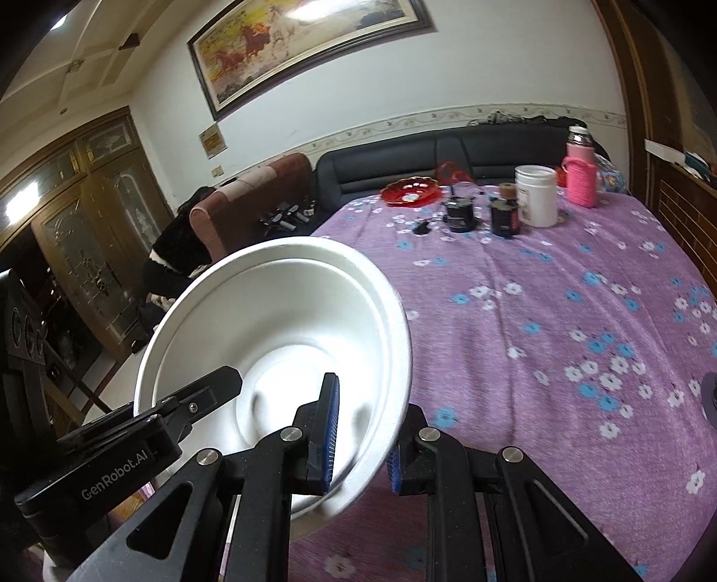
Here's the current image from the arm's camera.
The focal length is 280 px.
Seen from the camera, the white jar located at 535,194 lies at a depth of 38.6 cm.
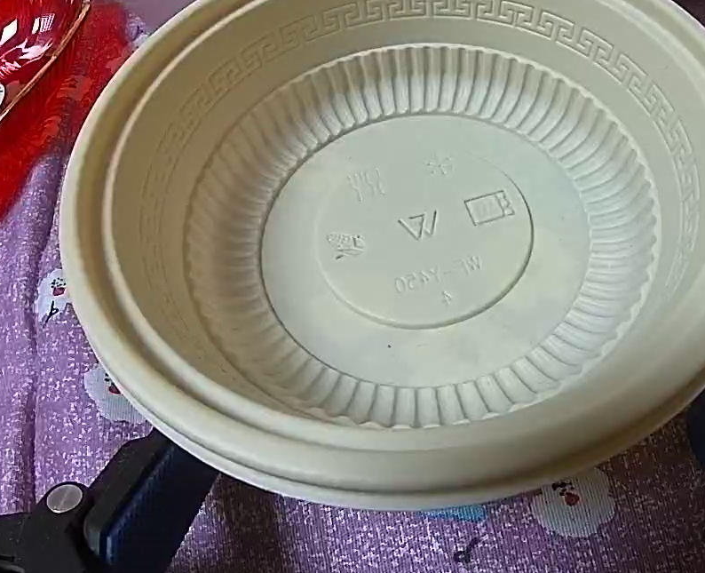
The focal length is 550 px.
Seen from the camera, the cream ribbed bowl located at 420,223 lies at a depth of 13.8 cm.
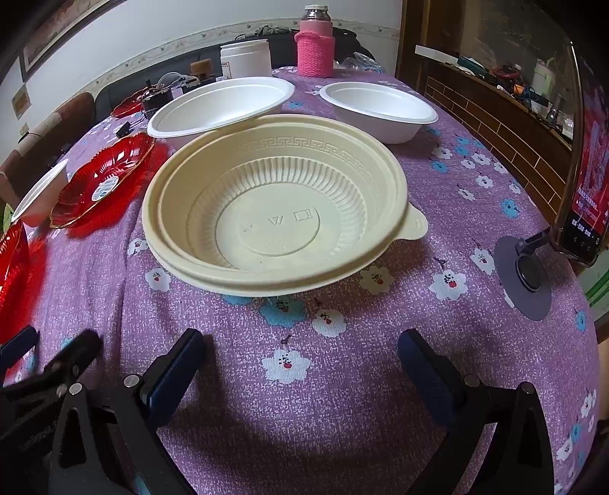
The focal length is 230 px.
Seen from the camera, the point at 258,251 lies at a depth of 14.2 cm.
